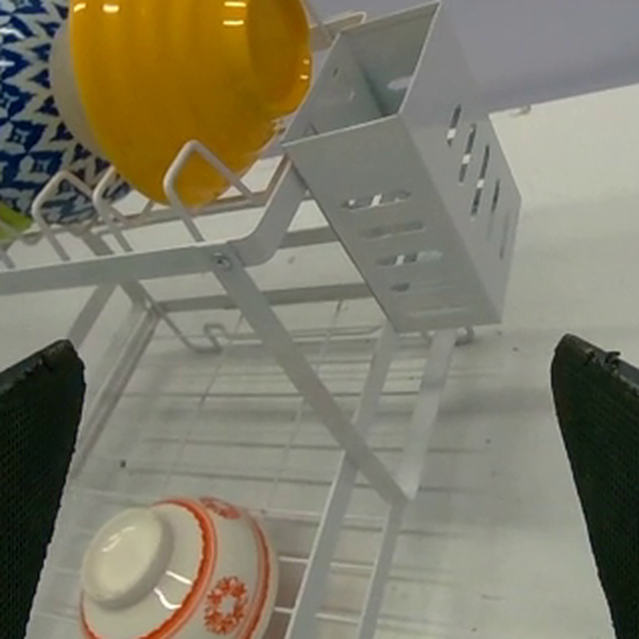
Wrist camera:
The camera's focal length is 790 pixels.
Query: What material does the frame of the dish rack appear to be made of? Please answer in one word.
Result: Metal
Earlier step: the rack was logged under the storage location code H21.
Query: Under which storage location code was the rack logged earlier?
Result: The rack was logged under the storage location code H21.
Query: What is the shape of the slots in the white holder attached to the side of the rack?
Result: Elongated with rounded ends
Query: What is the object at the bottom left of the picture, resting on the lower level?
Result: An upside-down bowl
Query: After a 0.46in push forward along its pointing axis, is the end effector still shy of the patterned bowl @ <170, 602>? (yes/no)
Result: yes
